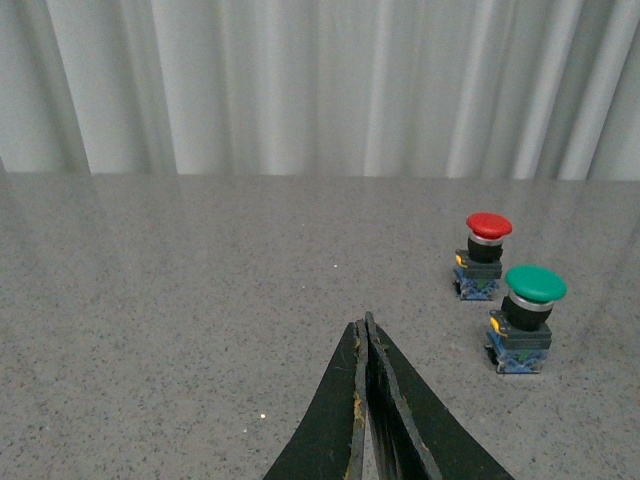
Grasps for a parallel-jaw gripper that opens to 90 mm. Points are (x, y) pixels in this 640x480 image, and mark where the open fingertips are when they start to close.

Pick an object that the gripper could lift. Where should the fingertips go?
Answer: [[481, 300], [571, 330]]

